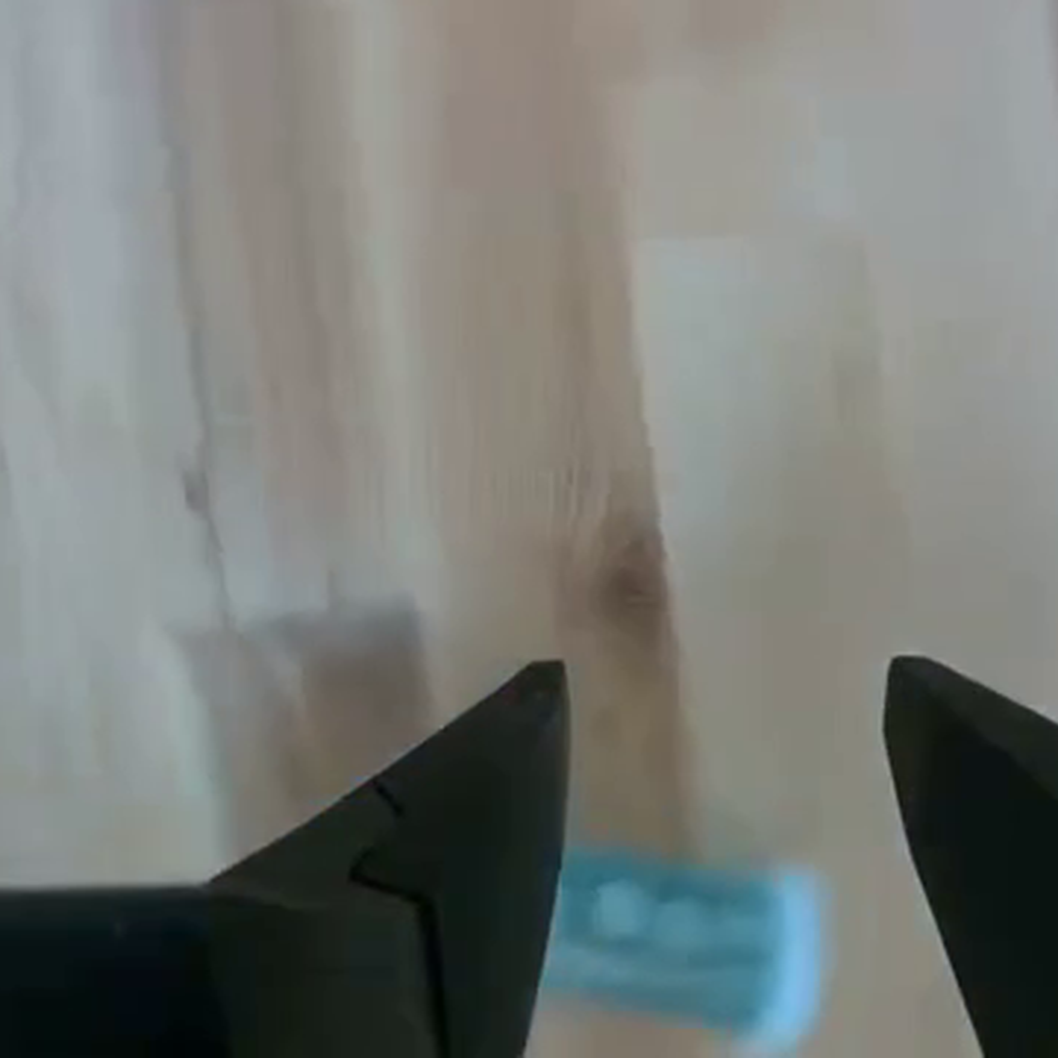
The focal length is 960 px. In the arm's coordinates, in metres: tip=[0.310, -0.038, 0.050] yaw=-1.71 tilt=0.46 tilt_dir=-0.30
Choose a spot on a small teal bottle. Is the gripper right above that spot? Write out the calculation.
Small teal bottle: pixel (686, 941)
Where the gripper would land: (675, 682)
Gap right in the picture ≈ 0.002 m
Gap up in the picture ≈ -0.044 m
Picture right, in the arm's axes = (cos(yaw), sin(yaw)) = (cos(-1.71), sin(-1.71)) = (-0.139, -0.990)
Picture up, in the arm's axes = (-sin(yaw), cos(yaw)) = (0.990, -0.139)
Move = gap right × picture right + gap up × picture up = 0.002 × (-0.139, -0.990) + (-0.044) × (0.990, -0.139) = (-0.044, 0.004) m
New position = tip + move = (0.310, -0.038) + (-0.044, 0.004) = (0.266, -0.034) m
Length of the move = √((-0.044)² + 0.004²) = 0.044 m
Lined up (within 0.02 m)? 0.044 ≥ 0.02, so no
